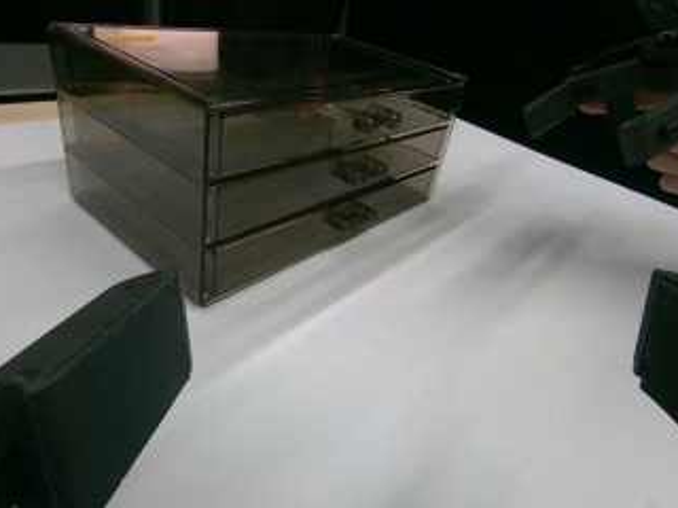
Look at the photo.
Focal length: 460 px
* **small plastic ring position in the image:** not visible
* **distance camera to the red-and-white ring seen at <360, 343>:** red-and-white ring not visible
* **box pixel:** <261, 159>
